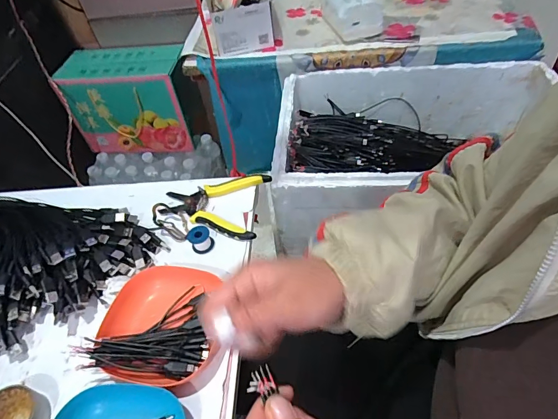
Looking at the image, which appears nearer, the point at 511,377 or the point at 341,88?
the point at 511,377

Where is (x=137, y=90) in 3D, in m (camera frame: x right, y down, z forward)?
(-0.353, -0.294, 0.982)

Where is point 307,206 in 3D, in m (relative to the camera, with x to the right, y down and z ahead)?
(0.047, -0.004, 0.648)

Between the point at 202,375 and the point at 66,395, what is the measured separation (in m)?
0.153

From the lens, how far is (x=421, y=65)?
79.4cm

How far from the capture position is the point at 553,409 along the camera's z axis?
202mm

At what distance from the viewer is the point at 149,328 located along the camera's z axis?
1.468 ft

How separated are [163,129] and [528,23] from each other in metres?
0.875

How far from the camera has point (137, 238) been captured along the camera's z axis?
1.737 ft

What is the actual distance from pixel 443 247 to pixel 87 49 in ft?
3.655

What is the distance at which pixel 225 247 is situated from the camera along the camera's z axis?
52.1 cm

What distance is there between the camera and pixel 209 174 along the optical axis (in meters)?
1.104

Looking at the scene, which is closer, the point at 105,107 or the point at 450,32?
the point at 450,32

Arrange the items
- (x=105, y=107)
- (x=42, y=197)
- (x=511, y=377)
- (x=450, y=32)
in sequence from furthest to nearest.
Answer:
(x=105, y=107) → (x=450, y=32) → (x=42, y=197) → (x=511, y=377)

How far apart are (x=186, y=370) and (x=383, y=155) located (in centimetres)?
46.3

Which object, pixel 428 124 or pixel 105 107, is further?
pixel 105 107

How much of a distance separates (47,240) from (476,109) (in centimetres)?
84.2

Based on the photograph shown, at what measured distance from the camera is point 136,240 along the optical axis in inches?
20.79

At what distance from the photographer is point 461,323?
11.37 inches

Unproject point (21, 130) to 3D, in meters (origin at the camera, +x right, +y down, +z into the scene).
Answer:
(-0.571, -0.174, 0.869)

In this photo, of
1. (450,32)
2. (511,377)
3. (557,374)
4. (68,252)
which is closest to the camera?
(557,374)

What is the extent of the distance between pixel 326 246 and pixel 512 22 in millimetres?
783

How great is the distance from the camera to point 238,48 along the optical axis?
821 millimetres
